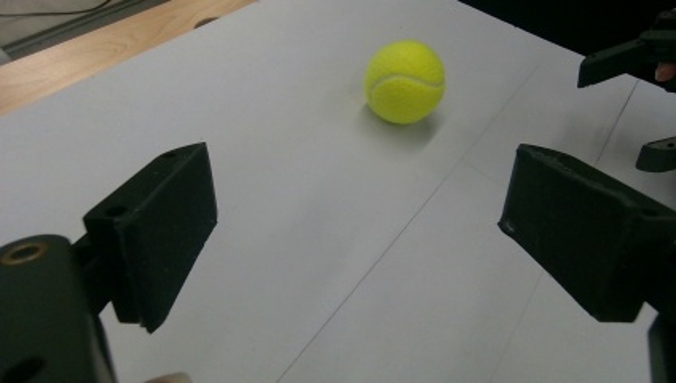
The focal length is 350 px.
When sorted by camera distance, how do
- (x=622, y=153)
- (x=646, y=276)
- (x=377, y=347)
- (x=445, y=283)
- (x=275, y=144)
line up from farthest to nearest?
(x=622, y=153) → (x=275, y=144) → (x=445, y=283) → (x=377, y=347) → (x=646, y=276)

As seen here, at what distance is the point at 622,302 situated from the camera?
69mm

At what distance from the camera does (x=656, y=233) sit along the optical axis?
0.06 meters

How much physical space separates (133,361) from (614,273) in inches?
8.30

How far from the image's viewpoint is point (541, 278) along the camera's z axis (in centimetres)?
23.5

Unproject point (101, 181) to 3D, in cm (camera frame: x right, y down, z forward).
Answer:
(-16.7, -0.7, 24.4)

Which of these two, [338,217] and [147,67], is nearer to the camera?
[338,217]

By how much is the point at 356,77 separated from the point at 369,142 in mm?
88

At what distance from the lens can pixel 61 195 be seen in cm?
23.4

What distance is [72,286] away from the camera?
0.178 feet

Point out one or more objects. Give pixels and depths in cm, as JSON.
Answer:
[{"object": "ball", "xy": [405, 80], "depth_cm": 25.9}]

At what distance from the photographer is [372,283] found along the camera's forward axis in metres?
0.22

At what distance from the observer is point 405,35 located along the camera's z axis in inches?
15.47

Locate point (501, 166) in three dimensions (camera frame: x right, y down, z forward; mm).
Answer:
(140, -20, 291)

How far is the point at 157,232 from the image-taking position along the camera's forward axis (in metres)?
0.07

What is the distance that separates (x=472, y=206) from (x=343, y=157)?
0.352 ft

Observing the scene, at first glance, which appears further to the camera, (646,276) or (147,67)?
(147,67)

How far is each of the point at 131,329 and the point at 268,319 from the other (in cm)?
7.5
